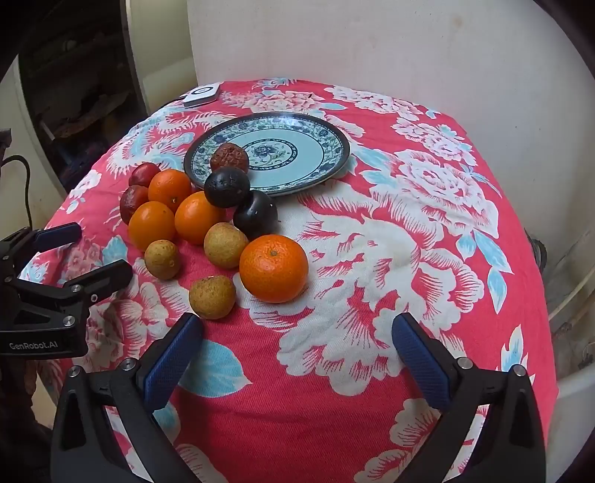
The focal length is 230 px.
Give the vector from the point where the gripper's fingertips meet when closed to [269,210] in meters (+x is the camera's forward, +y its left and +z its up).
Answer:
(0.002, 0.018, 0.060)

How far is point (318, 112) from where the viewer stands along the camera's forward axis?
26.8 centimetres

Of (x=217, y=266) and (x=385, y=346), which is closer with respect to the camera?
(x=385, y=346)

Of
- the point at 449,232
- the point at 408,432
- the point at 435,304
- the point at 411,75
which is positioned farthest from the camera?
the point at 411,75

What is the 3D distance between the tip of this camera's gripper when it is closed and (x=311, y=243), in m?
0.043

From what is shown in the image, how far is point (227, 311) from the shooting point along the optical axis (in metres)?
0.108

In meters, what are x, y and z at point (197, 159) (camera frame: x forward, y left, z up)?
(0.186, 0.093, 0.084)

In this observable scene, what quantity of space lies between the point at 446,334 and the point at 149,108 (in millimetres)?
1672

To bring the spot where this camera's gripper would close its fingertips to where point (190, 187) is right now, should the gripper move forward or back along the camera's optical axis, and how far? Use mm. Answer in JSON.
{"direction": "forward", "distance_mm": 22}

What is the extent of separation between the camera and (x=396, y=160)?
20.2cm

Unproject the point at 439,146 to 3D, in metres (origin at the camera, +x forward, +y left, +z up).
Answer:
(0.236, -0.186, 0.136)

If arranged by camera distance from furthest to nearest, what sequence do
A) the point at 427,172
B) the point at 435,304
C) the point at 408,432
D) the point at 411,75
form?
the point at 411,75, the point at 427,172, the point at 435,304, the point at 408,432

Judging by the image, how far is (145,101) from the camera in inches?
37.92

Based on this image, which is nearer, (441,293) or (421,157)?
(441,293)

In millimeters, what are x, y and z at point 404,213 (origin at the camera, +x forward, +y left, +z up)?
(158, -80, 27)

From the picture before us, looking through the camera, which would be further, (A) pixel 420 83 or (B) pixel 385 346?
(A) pixel 420 83

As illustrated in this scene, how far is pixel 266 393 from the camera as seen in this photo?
92 millimetres

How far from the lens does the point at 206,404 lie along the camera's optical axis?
0.086m

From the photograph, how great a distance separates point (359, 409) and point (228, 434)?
6.3cm

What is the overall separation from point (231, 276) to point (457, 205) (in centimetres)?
19.4

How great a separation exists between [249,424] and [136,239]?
12.7cm

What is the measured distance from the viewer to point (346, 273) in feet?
0.421

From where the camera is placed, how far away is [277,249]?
4.11 inches

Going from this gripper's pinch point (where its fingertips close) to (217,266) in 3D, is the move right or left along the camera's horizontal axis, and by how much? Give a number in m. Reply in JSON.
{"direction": "left", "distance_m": 0.049}

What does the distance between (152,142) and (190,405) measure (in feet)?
0.998

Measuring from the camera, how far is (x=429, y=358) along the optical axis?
0.069 meters

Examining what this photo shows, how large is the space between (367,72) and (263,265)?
16.62 inches
